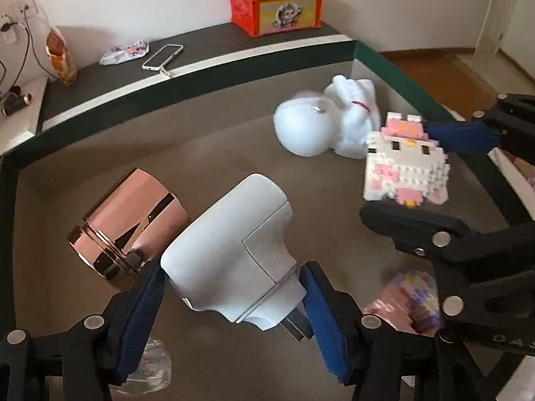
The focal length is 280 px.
Judging by the image, which way, down or up, should the phone go to reach the white figurine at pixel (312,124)? Format: JSON
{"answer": "down"}

Which horizontal direction in the frame leads the phone to the white figurine? Format: JSON
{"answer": "right"}

The white plastic housing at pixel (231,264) stays put; to reach it, must the white figurine move farther from the camera or closer to it? Format: JSON
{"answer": "closer"}

